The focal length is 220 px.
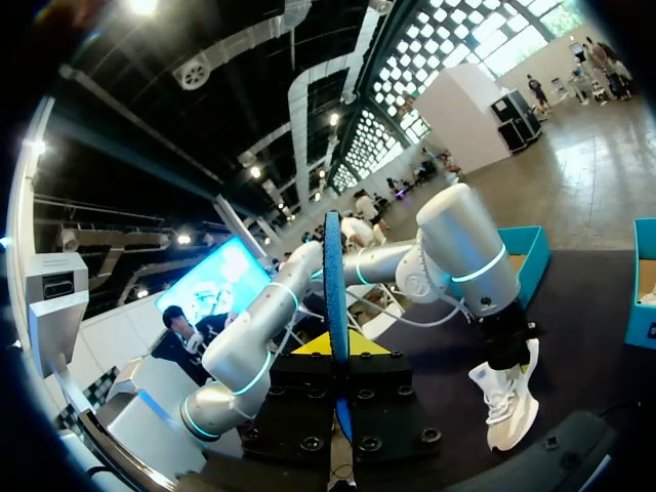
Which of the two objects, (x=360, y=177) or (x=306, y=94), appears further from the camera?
(x=360, y=177)

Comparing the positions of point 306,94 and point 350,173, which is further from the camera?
point 350,173

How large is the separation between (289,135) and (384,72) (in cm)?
380.3

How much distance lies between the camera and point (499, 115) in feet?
11.653

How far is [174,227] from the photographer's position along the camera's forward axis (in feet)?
16.350

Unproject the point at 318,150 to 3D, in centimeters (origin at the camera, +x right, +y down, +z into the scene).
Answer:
(-87.5, -369.2, 717.8)

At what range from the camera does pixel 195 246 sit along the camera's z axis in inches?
217.95

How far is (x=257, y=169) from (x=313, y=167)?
6.629 feet

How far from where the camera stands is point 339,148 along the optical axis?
729.9cm

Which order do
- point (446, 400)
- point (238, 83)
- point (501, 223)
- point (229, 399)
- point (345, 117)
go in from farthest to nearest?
point (345, 117) → point (238, 83) → point (501, 223) → point (446, 400) → point (229, 399)

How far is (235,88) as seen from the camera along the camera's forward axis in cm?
337.3

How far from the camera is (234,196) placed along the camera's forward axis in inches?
248.71

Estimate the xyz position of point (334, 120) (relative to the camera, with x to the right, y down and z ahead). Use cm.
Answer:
(-26.0, -440.0, 625.9)

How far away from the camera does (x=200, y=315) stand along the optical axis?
1.513 metres

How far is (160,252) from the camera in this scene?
4.780 m

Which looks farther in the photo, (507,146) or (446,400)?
(507,146)

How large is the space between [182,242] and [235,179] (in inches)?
100.24

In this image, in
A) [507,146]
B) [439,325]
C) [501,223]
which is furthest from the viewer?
[507,146]

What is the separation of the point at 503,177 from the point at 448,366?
4574mm

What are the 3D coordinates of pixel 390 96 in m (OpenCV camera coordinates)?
(1.595, -5.208, 5.752)

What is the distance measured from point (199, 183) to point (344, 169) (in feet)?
16.257

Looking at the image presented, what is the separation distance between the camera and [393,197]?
731.8 cm

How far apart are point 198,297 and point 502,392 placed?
202.9 cm
